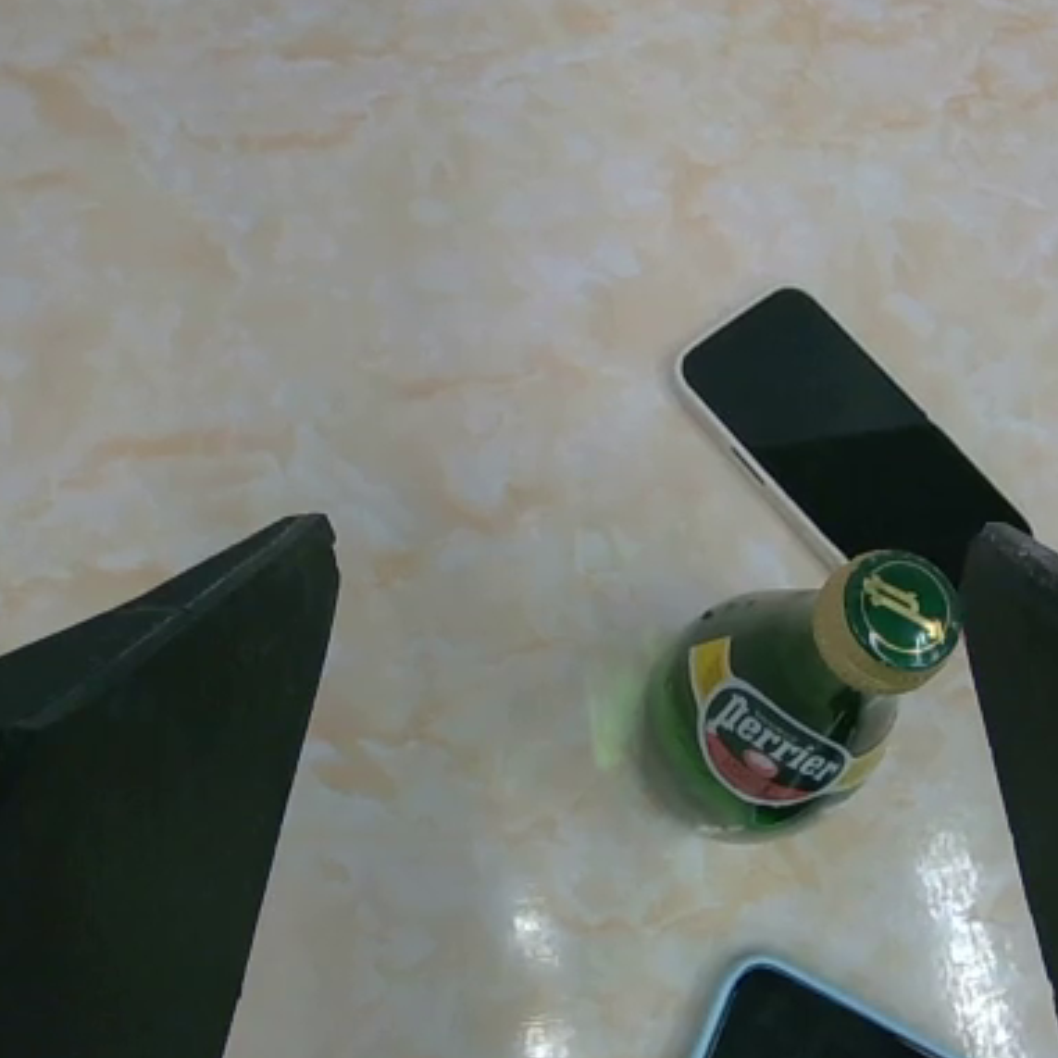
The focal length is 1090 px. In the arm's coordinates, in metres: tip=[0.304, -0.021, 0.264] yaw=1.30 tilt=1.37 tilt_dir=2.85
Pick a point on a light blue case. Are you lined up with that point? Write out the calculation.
Light blue case: pixel (715, 1020)
Going straight down, the gripper lands at: (550, 820)
Error right in the image ~ 0.054 m
Error up in the image ~ -0.059 m
Image right, in the arm's axes = (cos(yaw), sin(yaw)) = (cos(1.30), sin(1.30)) = (0.267, 0.964)
Image up, in the arm's axes = (-sin(yaw), cos(yaw)) = (-0.964, 0.267)
Move = error right * image right + error up * image up = 0.054 * (0.267, 0.964) + (-0.059) * (-0.964, 0.267) = (0.071, 0.036) m
Goal = tip + move = (0.304, -0.021) + (0.071, 0.036) = (0.375, 0.015) m
Length of the move = sqrt(0.071**2 + 0.036**2) = 0.080 m
Lined up (within 0.02 m)? 0.080 >= 0.02, so no
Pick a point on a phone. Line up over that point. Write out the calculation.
Phone: pixel (862, 473)
Going straight down, the gripper lands at: (550, 820)
Error right in the image ~ 0.115 m
Error up in the image ~ 0.128 m
Image right, in the arm's axes = (cos(yaw), sin(yaw)) = (cos(1.30), sin(1.30)) = (0.267, 0.964)
Image up, in the arm's axes = (-sin(yaw), cos(yaw)) = (-0.964, 0.267)
Move = error right * image right + error up * image up = 0.115 * (0.267, 0.964) + 0.128 * (-0.964, 0.267) = (-0.093, 0.145) m
Goal = tip + move = (0.304, -0.021) + (-0.093, 0.145) = (0.211, 0.124) m
Length of the move = sqrt((-0.093)**2 + 0.145**2) = 0.172 m
Lined up before moving (within 0.02 m)? 0.172 >= 0.02, so no
